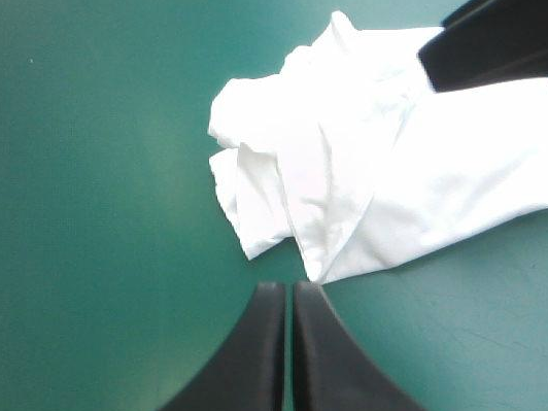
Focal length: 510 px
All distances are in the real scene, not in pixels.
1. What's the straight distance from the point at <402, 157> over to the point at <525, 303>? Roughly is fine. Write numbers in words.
one hundred thirty-nine millimetres
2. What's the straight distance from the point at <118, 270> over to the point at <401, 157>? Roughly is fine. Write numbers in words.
two hundred seventy millimetres
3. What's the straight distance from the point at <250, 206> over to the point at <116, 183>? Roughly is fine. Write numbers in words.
one hundred fifty-one millimetres
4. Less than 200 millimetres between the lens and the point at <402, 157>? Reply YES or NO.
NO
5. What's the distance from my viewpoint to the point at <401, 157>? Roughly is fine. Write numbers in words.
three hundred ninety-eight millimetres
